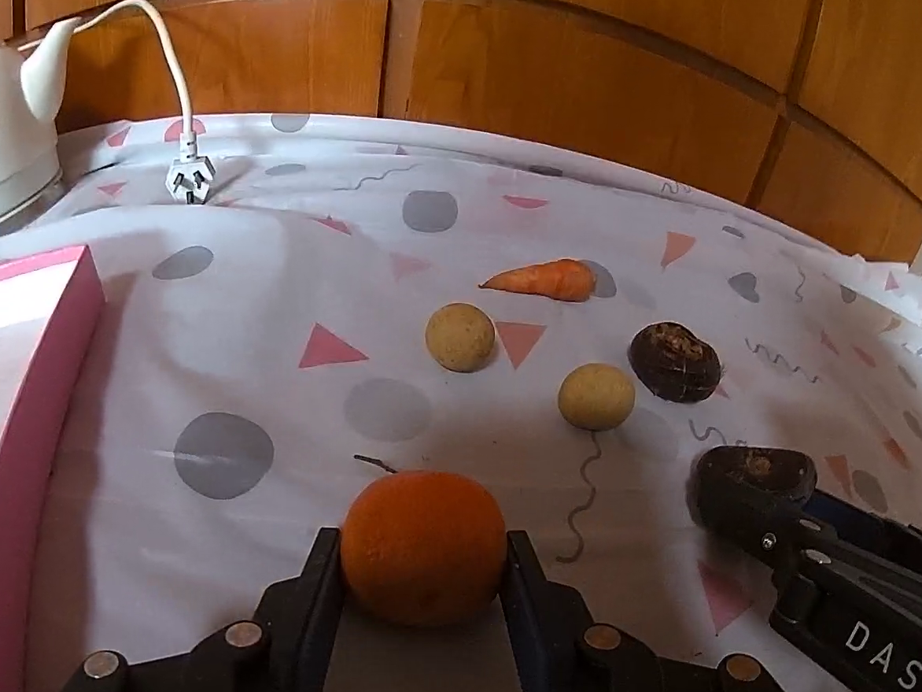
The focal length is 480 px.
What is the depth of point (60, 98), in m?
0.230
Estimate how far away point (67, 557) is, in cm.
10.4
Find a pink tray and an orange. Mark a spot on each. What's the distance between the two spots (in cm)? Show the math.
Pink tray: pixel (30, 412), depth ≈ 10.9 cm
Orange: pixel (422, 545), depth ≈ 9.8 cm
Difference across the image ≈ 11.9 cm
Depth difference = 10.9 - 9.8 = 1.1 cm
Straight-line distance = sqrt(difference across the image^2 + depth difference^2) = sqrt(11.9^2 + 1.1^2) = 12.0 cm
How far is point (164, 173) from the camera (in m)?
0.299
